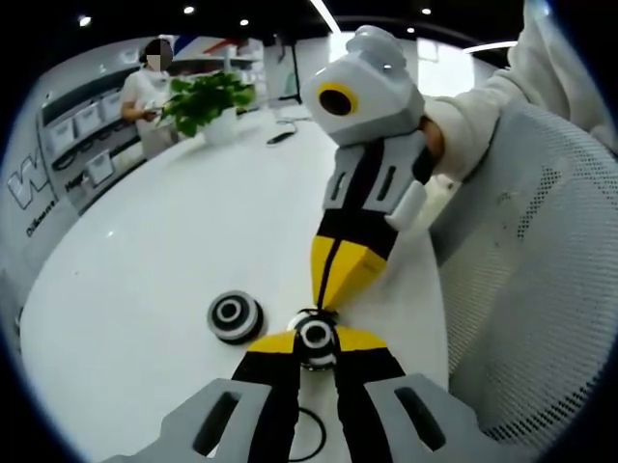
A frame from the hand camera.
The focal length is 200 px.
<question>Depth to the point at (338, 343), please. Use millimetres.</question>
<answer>96</answer>
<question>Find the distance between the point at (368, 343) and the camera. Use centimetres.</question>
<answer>8.9</answer>
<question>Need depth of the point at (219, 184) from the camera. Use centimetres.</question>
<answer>35.5</answer>
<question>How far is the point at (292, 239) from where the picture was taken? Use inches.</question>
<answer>8.7</answer>
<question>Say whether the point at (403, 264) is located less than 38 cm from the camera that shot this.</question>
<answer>Yes</answer>
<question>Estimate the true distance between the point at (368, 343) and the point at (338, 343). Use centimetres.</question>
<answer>1.6</answer>
